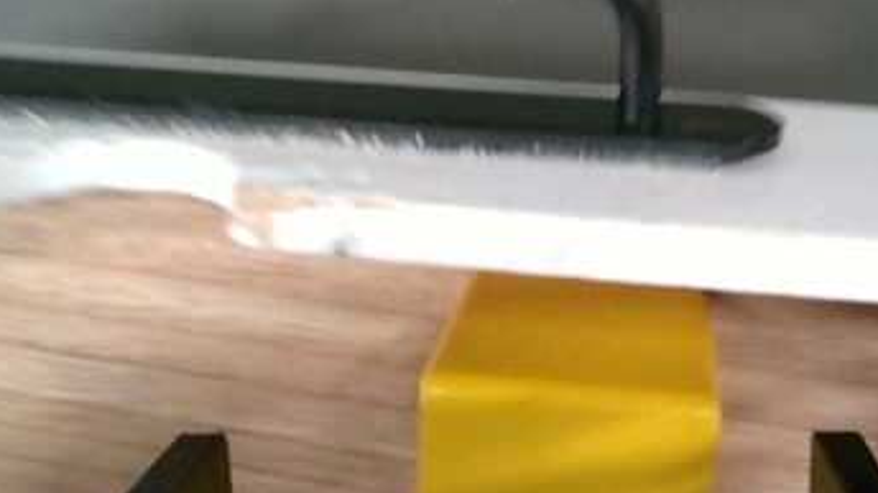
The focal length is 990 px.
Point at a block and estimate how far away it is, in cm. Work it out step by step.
Location: (567, 435)
Edges: (420, 450), (712, 475)
Apparent span = sqrt((712 - 420)^2 + (475 - 450)^2) = 293 px
Real span ≈ 4.4 cm
Depth = focal length * real span / apparent span = 990 * 4.4 / 293 = 14.9 cm
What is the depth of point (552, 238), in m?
0.134
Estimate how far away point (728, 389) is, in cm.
21.1
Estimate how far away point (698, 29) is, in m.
0.311
